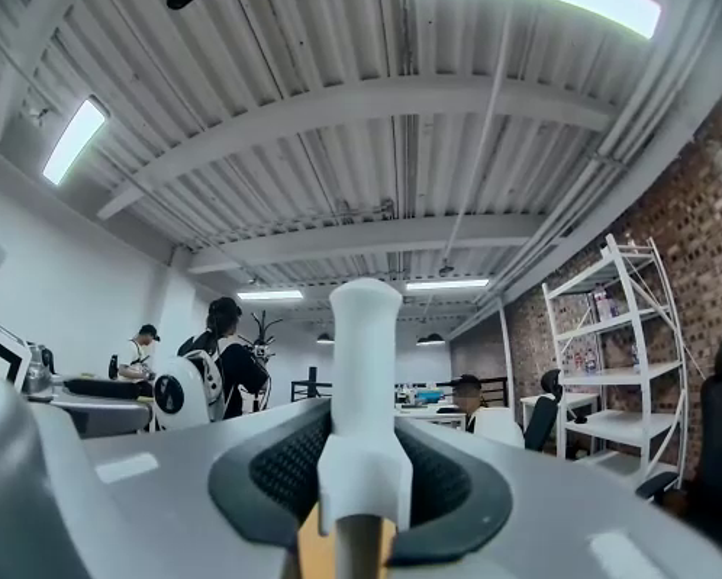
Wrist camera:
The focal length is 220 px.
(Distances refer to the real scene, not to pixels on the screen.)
A straight line from pixel column 179, row 317 to pixel column 295, row 126 would be 3.2 m long.
Pixel column 312, row 274 appears at a camera distance of 4.0 m.
The image puts pixel column 363, row 221 at a depth of 2.6 m.
Out of pixel column 295, row 126 and pixel column 179, row 317, closest to the camera is pixel column 295, row 126.
Measured from the camera, the closer of pixel column 509, row 315 and pixel column 490, row 138 is pixel column 490, row 138.
Pixel column 509, row 315 and pixel column 363, row 221 sit about 3.2 m from each other.
